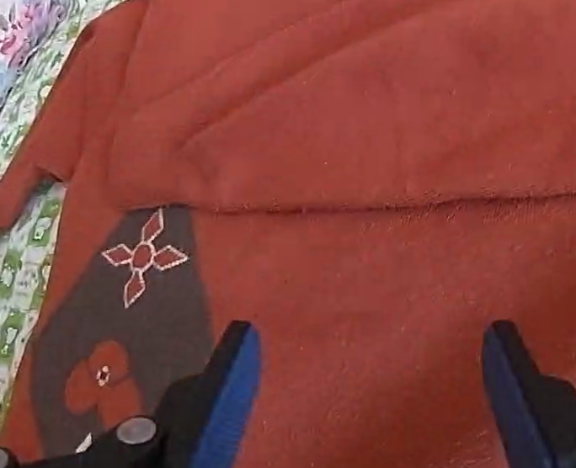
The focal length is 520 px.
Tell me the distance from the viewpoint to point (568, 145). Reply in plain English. The depth of point (568, 145) is 16.3 cm.
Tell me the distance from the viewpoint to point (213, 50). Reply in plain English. The depth of point (213, 50) is 31.2 cm.
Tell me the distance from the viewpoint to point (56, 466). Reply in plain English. The depth of point (56, 466) is 7.8 cm.
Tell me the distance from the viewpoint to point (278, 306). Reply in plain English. The depth of point (278, 306) is 21.1 cm.
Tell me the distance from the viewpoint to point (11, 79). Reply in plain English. The depth of point (11, 79) is 60.4 cm.
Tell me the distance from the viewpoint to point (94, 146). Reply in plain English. The depth of point (94, 146) is 34.0 cm.
